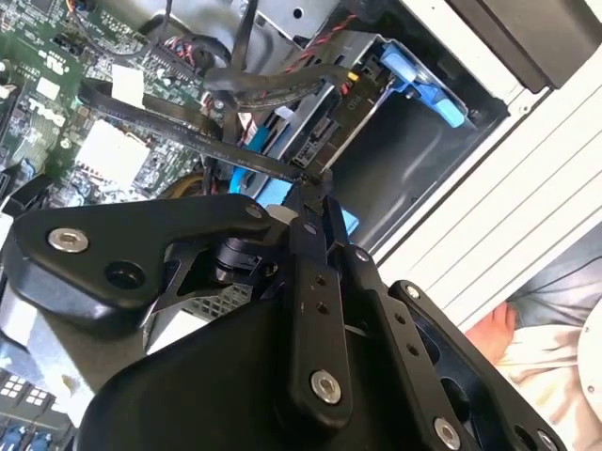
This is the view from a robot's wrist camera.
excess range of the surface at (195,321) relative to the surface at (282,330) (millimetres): 130
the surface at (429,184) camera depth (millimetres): 192
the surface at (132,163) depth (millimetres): 300
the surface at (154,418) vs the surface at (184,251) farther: surface at (184,251)
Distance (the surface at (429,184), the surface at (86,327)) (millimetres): 169
